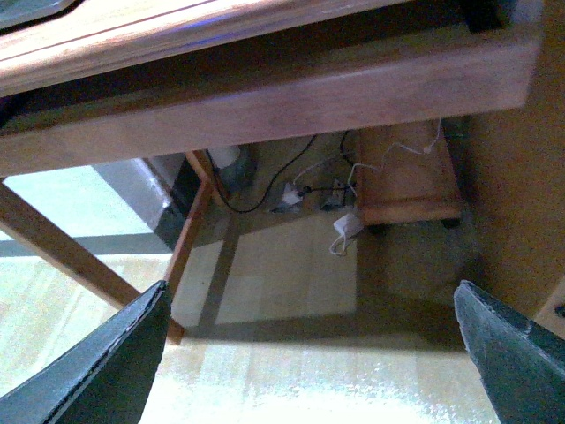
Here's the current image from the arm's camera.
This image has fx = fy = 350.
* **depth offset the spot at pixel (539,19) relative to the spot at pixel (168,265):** -33.4 in
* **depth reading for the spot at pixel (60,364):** 2.7 in
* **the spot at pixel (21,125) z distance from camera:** 12.6 in
